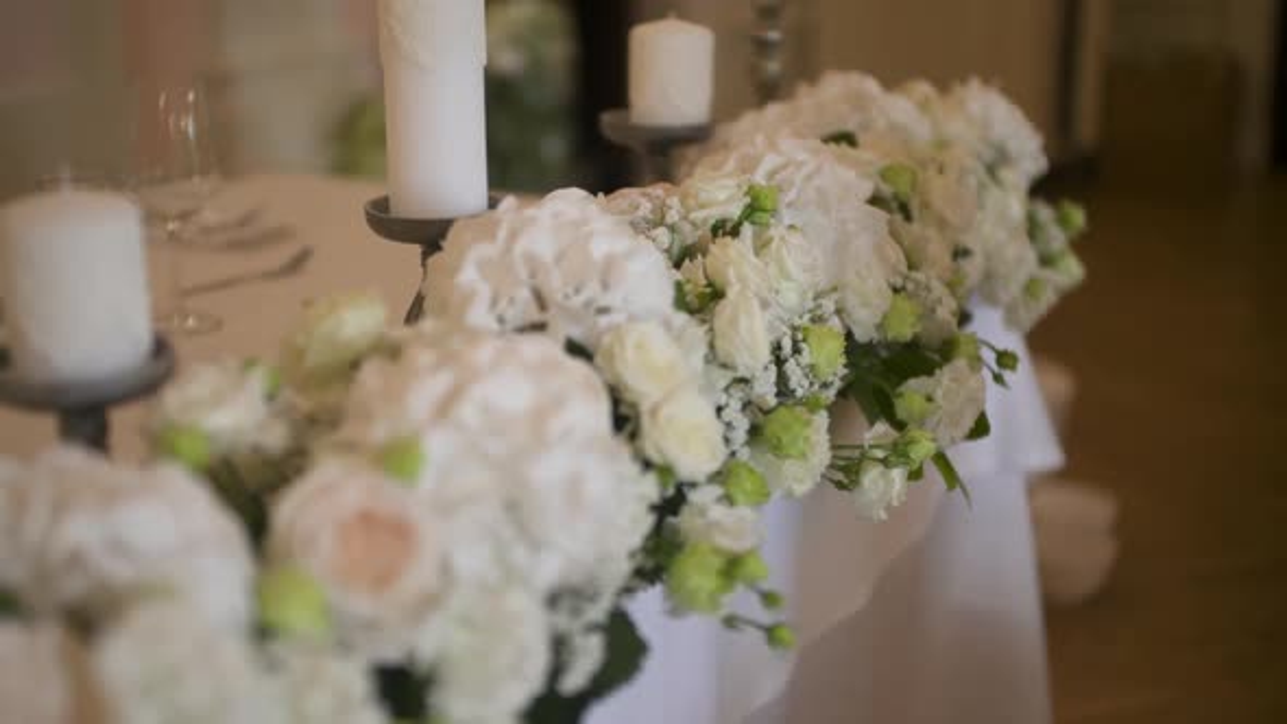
Q: How long is the white rose near (363, 552) from one end to the other?
A: It's 0.09 m long.
Q: Any idea how wide the wine glass near (175, 188) is?
A: 0.07 m
Q: At what distance from the camera does the white pillar candle near (672, 73) appear?
A: Roughly 1.81 m.
Q: Report the point-to-point distance between the white rose near (363, 552) and the black candle holder near (415, 238).
A: About 0.34 m apart.
Q: Figure out the length of the wine glass near (175, 188).
A: It comes to about 0.20 m.
Q: In the real world, how wide is the white pillar candle near (672, 73)?
A: Looks like 0.07 m.
